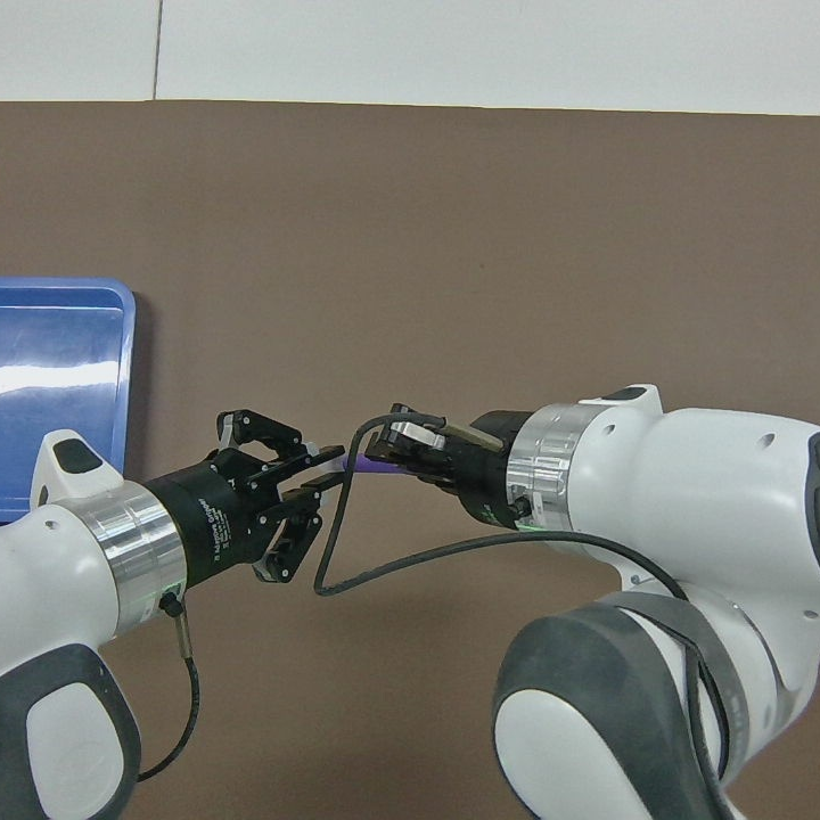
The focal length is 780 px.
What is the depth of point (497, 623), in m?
0.850
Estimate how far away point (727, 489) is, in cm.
34.7
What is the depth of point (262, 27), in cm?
94.3
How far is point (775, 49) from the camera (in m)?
0.953
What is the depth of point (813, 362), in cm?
89.4
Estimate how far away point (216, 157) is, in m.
0.927
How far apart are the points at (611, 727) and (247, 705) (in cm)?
62.6
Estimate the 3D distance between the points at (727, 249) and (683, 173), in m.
0.105
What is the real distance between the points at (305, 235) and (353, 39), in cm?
25.1
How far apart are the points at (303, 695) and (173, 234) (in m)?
0.538
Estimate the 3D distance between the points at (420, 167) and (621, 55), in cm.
28.0
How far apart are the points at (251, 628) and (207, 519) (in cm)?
39.3
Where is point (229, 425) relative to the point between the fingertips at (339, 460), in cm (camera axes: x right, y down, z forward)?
-6.4, -3.1, -8.5
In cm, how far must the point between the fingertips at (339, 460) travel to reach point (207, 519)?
16.2
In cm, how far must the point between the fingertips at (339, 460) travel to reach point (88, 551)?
24.0
